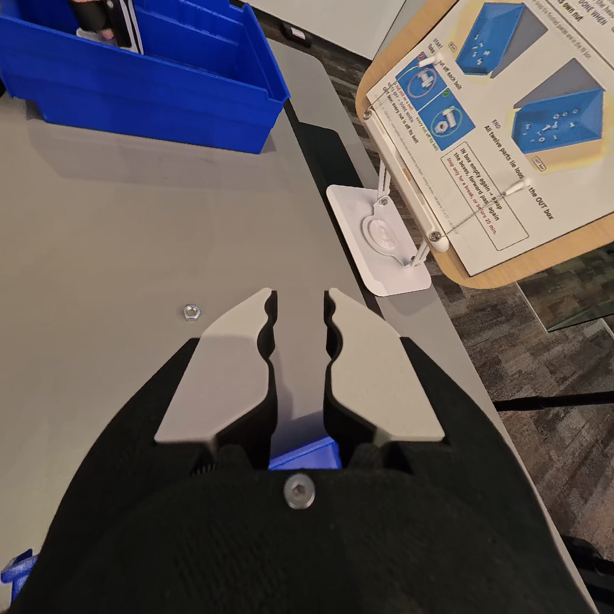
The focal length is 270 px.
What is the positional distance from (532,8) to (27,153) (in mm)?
529

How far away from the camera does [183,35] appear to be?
41.0cm

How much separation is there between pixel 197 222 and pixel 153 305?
4.87 inches

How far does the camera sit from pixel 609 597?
3.733ft

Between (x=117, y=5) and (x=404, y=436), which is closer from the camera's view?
(x=404, y=436)

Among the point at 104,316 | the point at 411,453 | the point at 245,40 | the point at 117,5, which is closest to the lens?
the point at 411,453

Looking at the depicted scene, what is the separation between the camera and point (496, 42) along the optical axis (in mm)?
275

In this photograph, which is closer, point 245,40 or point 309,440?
point 309,440

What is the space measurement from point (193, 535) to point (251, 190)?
0.416 metres

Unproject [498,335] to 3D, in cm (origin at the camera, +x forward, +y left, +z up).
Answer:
(183.7, -130.9, -19.6)

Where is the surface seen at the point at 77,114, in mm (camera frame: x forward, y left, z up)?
(300, 262, 220)

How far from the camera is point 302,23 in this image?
93.56 inches

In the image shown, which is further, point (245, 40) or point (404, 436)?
point (245, 40)

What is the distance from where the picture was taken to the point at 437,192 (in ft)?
1.013

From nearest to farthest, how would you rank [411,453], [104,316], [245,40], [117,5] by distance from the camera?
[411,453], [104,316], [117,5], [245,40]

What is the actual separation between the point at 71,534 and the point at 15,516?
0.231 m

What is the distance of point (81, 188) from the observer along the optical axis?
0.288 m

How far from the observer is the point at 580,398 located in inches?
25.08

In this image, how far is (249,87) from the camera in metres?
0.326

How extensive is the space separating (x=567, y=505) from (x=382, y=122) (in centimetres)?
214.9

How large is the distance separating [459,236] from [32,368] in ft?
1.383

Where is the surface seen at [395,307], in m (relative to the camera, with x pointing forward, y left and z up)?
(0.433, -0.144, 0.000)

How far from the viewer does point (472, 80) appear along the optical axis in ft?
0.947
